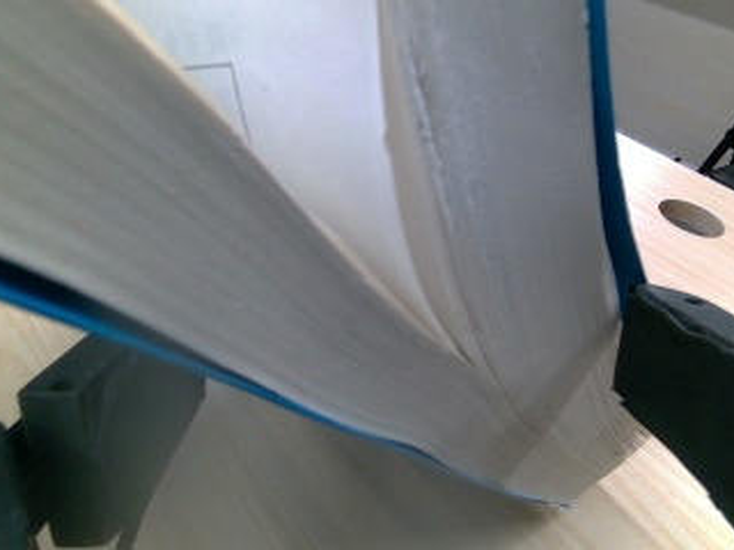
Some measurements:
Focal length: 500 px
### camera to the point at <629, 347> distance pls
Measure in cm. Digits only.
9.2

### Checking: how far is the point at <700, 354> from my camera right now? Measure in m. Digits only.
0.076

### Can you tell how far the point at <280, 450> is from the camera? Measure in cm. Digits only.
20.9

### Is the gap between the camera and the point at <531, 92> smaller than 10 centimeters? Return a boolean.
True

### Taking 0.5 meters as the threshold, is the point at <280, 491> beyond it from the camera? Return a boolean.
False

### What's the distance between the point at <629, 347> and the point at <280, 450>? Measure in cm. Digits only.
15.7

